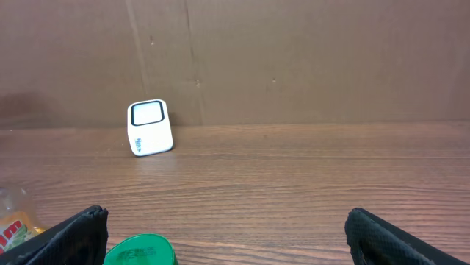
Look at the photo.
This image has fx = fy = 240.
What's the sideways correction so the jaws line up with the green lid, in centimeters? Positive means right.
-7.7
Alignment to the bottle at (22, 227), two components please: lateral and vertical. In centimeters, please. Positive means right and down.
(-20.4, +10.7)
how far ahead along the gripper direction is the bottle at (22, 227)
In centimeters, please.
9.6
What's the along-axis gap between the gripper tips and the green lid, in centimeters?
7.3
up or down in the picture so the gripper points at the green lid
down
